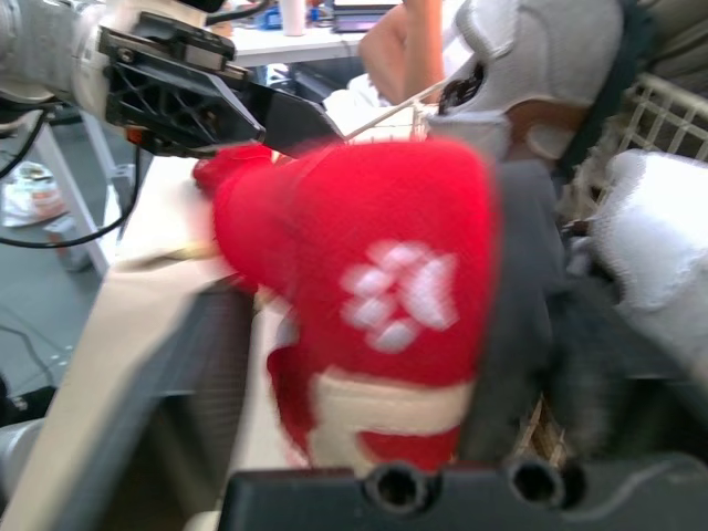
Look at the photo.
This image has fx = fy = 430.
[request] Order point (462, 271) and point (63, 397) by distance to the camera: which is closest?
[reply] Point (462, 271)
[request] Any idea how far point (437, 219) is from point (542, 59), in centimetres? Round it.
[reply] 12 centimeters
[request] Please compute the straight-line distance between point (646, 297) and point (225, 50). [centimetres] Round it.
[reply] 20 centimeters
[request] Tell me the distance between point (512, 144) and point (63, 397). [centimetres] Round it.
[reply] 30 centimeters
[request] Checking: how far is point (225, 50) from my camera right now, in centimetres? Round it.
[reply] 20 centimeters
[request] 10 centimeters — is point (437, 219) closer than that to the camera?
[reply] Yep
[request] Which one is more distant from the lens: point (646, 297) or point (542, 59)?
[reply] Point (542, 59)
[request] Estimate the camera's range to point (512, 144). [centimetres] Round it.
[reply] 17 centimeters
